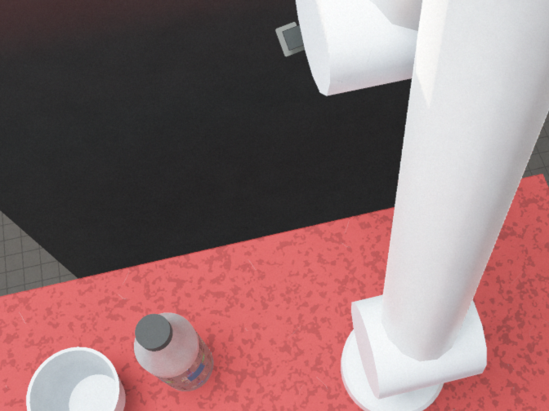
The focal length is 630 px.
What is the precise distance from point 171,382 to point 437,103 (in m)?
0.46

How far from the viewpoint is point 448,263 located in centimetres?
36.8

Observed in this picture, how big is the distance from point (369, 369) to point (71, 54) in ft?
1.52

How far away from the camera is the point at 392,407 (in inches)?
25.59

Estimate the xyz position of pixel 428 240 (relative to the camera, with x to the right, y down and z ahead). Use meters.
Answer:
(0.087, 0.020, 0.356)

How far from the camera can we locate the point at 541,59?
238 mm

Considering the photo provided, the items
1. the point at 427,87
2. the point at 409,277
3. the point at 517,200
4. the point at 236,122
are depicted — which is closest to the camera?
the point at 427,87

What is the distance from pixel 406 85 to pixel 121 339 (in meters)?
0.53

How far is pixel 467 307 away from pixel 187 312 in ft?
1.25

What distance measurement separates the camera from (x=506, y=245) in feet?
2.46

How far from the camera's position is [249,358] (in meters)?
0.71

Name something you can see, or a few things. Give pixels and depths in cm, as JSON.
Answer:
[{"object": "bottle", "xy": [172, 351], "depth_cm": 56.6}]

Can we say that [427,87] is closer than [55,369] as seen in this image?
Yes

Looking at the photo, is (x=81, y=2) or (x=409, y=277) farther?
(x=81, y=2)

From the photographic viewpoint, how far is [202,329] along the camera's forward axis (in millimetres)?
726

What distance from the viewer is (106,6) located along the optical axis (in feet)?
2.14

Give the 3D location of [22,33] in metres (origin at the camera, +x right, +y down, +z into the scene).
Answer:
(-0.258, -0.177, 0.663)

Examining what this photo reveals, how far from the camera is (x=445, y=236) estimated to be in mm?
346
